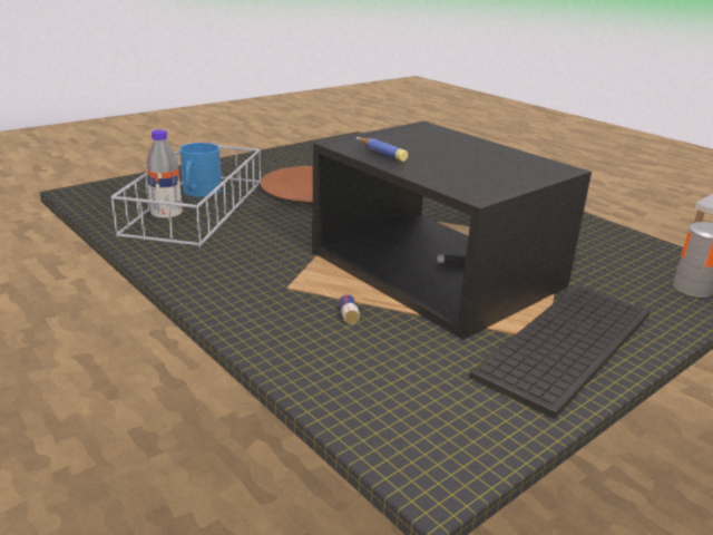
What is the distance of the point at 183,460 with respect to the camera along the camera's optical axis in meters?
1.91

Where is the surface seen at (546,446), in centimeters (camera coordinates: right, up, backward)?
(23.4, -22.0, -81.9)

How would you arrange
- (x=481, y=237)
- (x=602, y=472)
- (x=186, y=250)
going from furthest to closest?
(x=602, y=472)
(x=186, y=250)
(x=481, y=237)

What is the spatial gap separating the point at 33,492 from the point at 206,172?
3.325 feet

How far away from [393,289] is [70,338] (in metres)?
1.74

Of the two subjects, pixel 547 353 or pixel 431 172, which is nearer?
pixel 547 353

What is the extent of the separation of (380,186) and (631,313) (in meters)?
0.52

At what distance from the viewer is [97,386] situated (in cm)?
220.3

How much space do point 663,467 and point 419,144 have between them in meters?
1.37

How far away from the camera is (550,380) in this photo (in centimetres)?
91.2

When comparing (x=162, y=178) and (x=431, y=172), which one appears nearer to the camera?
(x=431, y=172)

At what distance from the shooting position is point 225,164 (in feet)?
5.70

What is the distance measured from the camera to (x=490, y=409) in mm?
878

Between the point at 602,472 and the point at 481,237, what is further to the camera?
the point at 602,472

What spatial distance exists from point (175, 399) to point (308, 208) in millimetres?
998

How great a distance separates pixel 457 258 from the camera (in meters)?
1.22

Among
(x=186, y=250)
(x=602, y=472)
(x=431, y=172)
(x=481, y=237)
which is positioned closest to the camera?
(x=481, y=237)

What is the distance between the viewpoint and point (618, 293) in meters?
1.18

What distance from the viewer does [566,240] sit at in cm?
112.4

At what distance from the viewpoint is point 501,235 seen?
98.7 centimetres

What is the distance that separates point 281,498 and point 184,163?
0.93 meters

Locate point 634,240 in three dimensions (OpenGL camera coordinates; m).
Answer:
(0.584, 0.057, -1.398)

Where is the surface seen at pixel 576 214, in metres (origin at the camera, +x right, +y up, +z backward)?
(0.368, 0.089, -1.114)
